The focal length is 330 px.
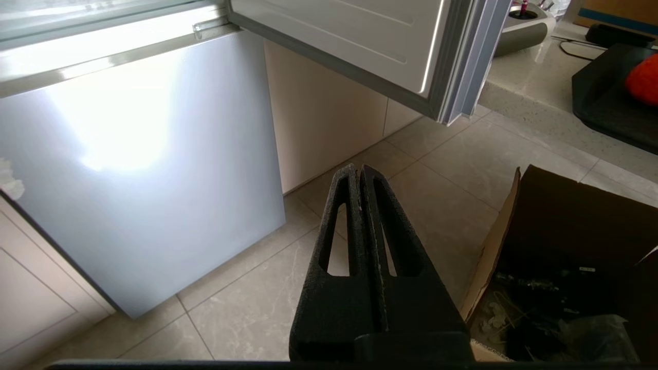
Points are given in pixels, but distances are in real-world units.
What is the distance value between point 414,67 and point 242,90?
0.544 metres

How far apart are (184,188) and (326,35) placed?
0.587 metres

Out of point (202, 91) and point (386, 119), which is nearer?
point (202, 91)

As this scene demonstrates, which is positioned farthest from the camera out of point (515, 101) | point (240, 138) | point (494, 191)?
point (494, 191)

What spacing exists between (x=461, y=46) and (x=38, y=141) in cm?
74.5

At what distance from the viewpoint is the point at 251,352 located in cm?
100.4

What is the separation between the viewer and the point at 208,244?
1084 millimetres

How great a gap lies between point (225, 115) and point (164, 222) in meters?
0.342

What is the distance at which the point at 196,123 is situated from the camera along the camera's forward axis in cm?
82.0

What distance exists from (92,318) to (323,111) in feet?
3.334

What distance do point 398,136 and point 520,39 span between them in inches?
48.66

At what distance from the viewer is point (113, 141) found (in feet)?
2.324

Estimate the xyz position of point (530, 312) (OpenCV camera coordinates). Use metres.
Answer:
(0.670, 0.421, 1.097)

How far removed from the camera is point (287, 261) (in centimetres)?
122.8

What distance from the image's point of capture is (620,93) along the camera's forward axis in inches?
17.45

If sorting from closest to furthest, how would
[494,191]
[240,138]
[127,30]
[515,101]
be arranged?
1. [515,101]
2. [127,30]
3. [240,138]
4. [494,191]

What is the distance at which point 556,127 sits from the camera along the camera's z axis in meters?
0.449

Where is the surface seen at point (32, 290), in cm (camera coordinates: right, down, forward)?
(-76.4, 27.0, 85.0)

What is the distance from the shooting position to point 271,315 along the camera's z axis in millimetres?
1085

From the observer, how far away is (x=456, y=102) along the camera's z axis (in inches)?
17.93

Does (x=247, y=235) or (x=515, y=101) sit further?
(x=247, y=235)

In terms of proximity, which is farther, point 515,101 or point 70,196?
point 70,196

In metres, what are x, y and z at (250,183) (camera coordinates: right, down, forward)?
(-0.254, -0.007, 1.063)
